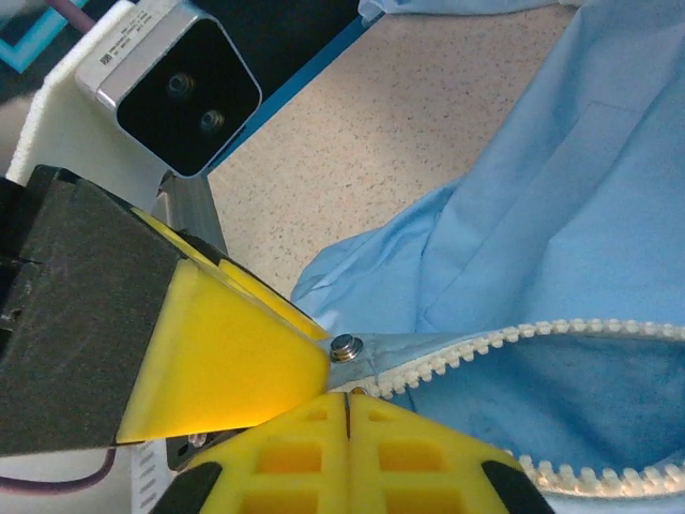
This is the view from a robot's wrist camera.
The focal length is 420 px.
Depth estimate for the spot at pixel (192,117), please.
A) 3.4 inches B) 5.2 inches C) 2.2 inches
B)
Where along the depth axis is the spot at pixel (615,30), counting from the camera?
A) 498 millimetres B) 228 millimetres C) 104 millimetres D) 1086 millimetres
B)
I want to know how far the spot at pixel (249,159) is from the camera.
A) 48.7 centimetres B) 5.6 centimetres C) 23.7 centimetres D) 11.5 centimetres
A)
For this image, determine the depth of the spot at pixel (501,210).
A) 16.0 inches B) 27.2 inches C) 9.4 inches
C)
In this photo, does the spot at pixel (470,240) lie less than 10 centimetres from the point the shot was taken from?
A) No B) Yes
A)
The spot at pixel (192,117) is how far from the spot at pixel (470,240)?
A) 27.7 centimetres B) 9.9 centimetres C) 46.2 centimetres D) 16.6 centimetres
D)
